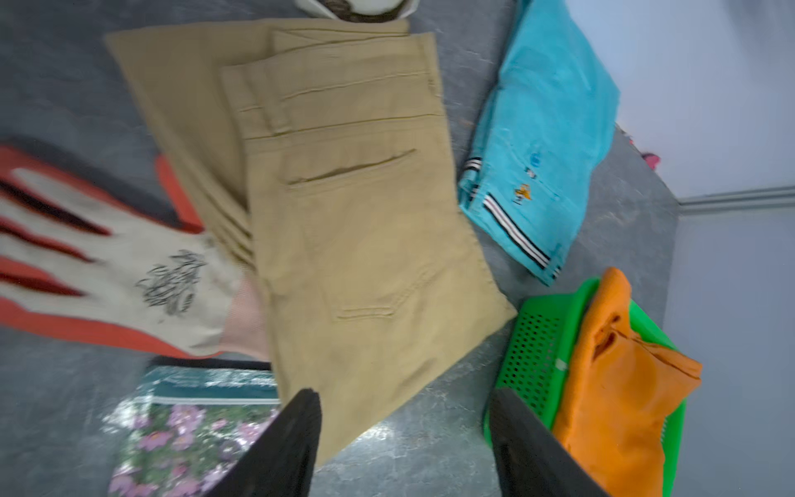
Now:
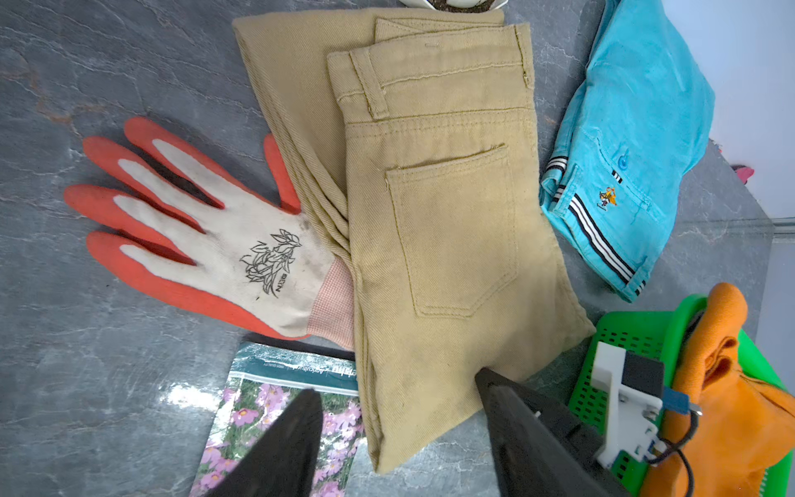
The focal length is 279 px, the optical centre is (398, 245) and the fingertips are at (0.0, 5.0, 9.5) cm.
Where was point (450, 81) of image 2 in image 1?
[354, 91]
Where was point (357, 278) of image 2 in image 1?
[264, 293]
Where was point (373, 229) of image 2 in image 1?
[279, 243]
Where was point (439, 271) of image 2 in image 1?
[355, 275]
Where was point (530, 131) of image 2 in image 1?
[441, 136]
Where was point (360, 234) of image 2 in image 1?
[265, 249]
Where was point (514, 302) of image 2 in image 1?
[436, 297]
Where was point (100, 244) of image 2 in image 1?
out of view
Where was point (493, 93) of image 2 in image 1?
[400, 102]
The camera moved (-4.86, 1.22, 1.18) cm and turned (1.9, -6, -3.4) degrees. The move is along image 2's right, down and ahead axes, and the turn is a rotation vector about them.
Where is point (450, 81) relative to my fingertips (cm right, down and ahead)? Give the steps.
In image 1: (354, 91)
Lens distortion: small
With the camera's turn undone = (354, 91) rotated by (-1.9, 6, 3.4) degrees = (393, 103)
Disparity in x = 393 − 450 = -57 px
Pixels from centre = 393 − 398 = -5 px
Depth = (focal length × move right − pixels from centre × move ahead) / disparity = (279 × (-4.86) − (-5) × 1.18) / (-57) = (-1355.94 − (-5.9)) / (-57) = -1350.04 / (-57) = 23.7 cm
Right of the camera ≈ 4.4 cm
Down from the camera ≈ -13.0 cm
Offset = (right, down, depth) − fingertips = (4.4, -13.0, 23.7) − (0.0, 5.0, 9.5) = (4.4, -18.0, 14.2) cm
Between the fingers? no
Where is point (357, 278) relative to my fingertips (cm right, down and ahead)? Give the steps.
In image 1: (264, 293)
Lens distortion: small
With the camera's turn undone = (264, 293) rotated by (-1.9, 6, 3.4) degrees = (295, 293)
Disparity in x = 295 − 357 = -62 px
Pixels from centre = 295 − 398 = -103 px
Depth = (focal length × move right − pixels from centre × move ahead) / disparity = (279 × (-4.86) − (-103) × 1.18) / (-62) = (-1355.94 − (-121.54)) / (-62) = -1234.4 / (-62) = 19.9 cm
Right of the camera ≈ -3.0 cm
Down from the camera ≈ 2.2 cm
Offset = (right, down, depth) − fingertips = (-3.0, 2.2, 19.9) − (0.0, 5.0, 9.5) = (-3.0, -2.8, 10.4) cm
Between the fingers? no
